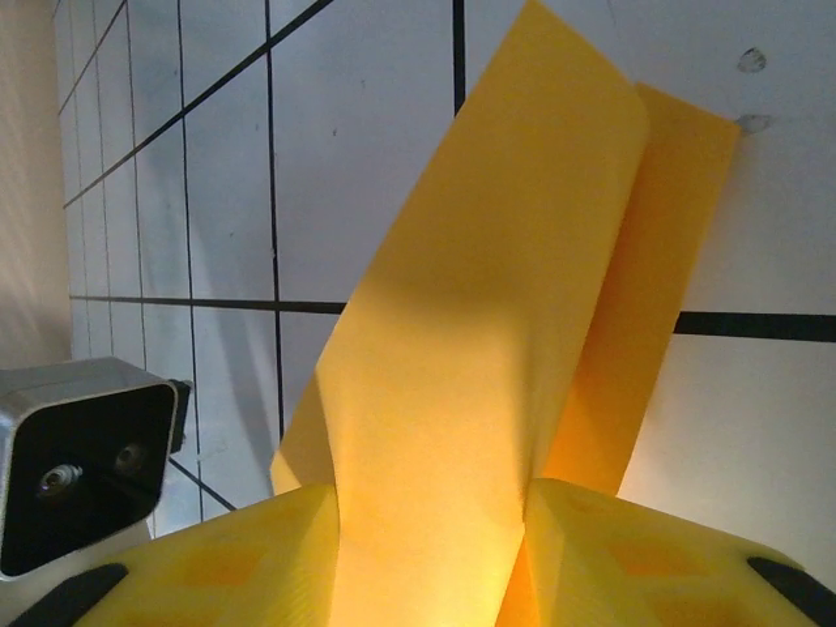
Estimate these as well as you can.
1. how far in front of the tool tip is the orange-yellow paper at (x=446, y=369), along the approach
7 mm
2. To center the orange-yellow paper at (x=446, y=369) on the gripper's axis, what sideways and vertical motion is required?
3 mm to the right, then 26 mm up
